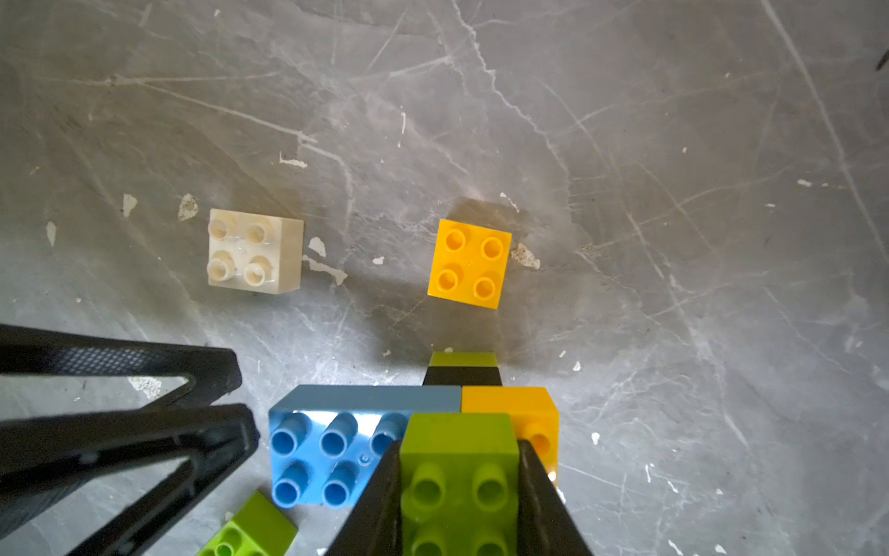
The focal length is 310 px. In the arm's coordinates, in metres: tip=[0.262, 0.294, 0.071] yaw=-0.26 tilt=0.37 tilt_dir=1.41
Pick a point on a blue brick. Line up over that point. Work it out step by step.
Blue brick: at (334, 427)
Going straight down, the gripper lands at: (458, 455)
Offset right in the image ≈ -0.040 m
Offset up in the image ≈ 0.005 m
Image right, in the arm's axes = (cos(yaw), sin(yaw)) = (cos(-0.26), sin(-0.26)) = (0.966, -0.257)
Image up, in the arm's axes = (-sin(yaw), cos(yaw)) = (0.257, 0.966)
Move = offset right × image right + offset up × image up = -0.040 × (0.966, -0.257) + 0.005 × (0.257, 0.966) = (-0.037, 0.015) m
Target = tip + move = (0.262, 0.294) + (-0.037, 0.015) = (0.225, 0.309) m
Length of the move = √((-0.037)² + 0.015²) = 0.040 m
Already lined up (within 0.02 m)? 0.040 ≥ 0.02, so no
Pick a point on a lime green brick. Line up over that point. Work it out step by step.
Lime green brick: at (257, 533)
Going straight down, the gripper lands at: (458, 455)
Offset right in the image ≈ -0.102 m
Offset up in the image ≈ -0.074 m
Image right, in the arm's axes = (cos(yaw), sin(yaw)) = (cos(-0.26), sin(-0.26)) = (0.966, -0.257)
Image up, in the arm's axes = (-sin(yaw), cos(yaw)) = (0.257, 0.966)
Move = offset right × image right + offset up × image up = -0.102 × (0.966, -0.257) + (-0.074) × (0.257, 0.966) = (-0.118, -0.045) m
Target = tip + move = (0.262, 0.294) + (-0.118, -0.045) = (0.144, 0.249) m
Length of the move = √((-0.118)² + (-0.045)²) = 0.126 m
Already lined up (within 0.02 m)? 0.126 ≥ 0.02, so no
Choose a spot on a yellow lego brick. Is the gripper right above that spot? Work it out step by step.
Yellow lego brick: at (470, 257)
Going straight down, the gripper lands at: (458, 455)
Offset right in the image ≈ 0.004 m
Offset up in the image ≈ 0.055 m
Image right, in the arm's axes = (cos(yaw), sin(yaw)) = (cos(-0.26), sin(-0.26)) = (0.966, -0.257)
Image up, in the arm's axes = (-sin(yaw), cos(yaw)) = (0.257, 0.966)
Move = offset right × image right + offset up × image up = 0.004 × (0.966, -0.257) + 0.055 × (0.257, 0.966) = (0.018, 0.052) m
Target = tip + move = (0.262, 0.294) + (0.018, 0.052) = (0.280, 0.346) m
Length of the move = √(0.018² + 0.052²) = 0.055 m
Lined up (within 0.02 m)? 0.055 ≥ 0.02, so no
